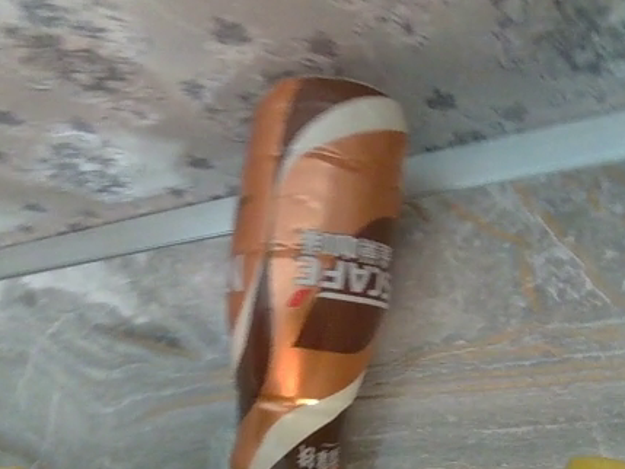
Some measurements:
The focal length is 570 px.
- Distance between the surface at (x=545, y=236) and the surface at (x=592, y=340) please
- 40 millimetres.
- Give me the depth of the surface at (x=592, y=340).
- 187 millimetres.
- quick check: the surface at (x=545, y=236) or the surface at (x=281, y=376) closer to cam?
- The surface at (x=281, y=376).
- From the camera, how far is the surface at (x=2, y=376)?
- 297 millimetres.
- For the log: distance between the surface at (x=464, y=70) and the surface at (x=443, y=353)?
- 104 millimetres.
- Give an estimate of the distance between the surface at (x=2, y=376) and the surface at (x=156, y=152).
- 153 millimetres.
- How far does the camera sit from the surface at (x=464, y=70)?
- 215 millimetres.
